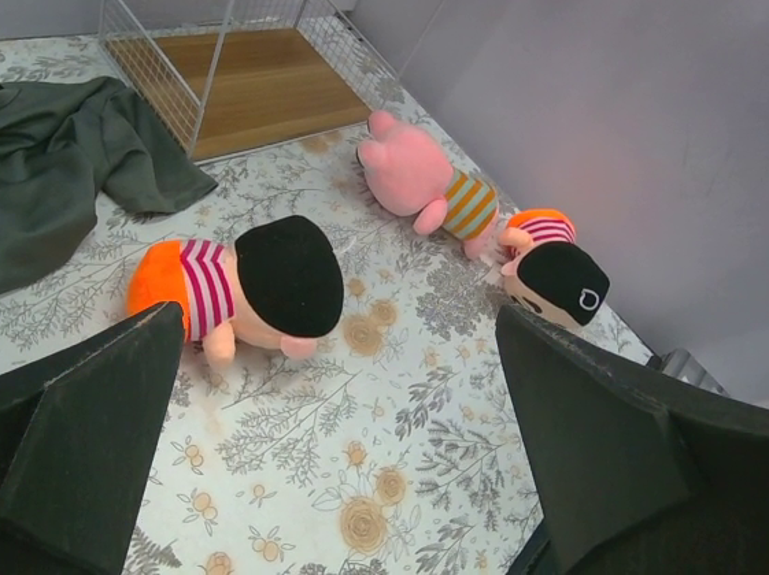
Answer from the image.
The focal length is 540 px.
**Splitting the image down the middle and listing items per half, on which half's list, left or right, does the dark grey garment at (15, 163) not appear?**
right

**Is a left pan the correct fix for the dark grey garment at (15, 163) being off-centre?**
yes

